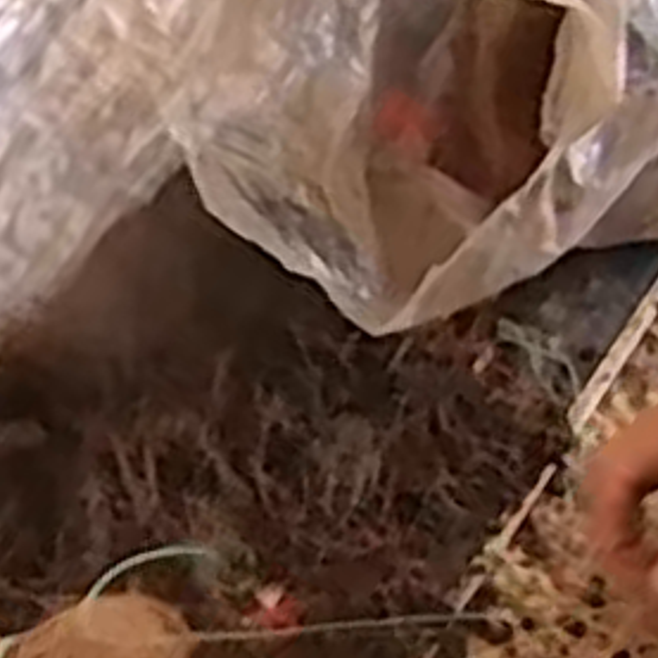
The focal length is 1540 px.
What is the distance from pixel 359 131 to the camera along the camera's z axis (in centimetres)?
78.4

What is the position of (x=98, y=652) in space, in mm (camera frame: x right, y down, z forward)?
(-60, 84, 407)

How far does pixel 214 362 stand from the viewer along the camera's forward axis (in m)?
0.799

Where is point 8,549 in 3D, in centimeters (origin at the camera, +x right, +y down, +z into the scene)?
(-15.0, 10.4, 73.8)

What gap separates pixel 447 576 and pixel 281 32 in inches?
11.03

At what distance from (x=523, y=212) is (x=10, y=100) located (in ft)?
0.821

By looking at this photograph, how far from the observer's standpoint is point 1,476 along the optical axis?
754 mm

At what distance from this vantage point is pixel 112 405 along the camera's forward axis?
78.0cm

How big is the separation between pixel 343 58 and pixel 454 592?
27.1 cm

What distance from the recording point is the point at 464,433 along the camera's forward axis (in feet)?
2.591

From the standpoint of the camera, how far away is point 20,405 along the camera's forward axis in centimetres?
77.4

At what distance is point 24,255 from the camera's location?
0.801m

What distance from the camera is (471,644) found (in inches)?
29.96

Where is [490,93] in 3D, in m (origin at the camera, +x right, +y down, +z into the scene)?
(0.084, -0.122, 0.795)

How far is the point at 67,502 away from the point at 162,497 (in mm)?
45

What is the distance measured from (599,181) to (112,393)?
0.866 ft

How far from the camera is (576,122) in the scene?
0.667 meters

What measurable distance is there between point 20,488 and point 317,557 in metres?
0.146
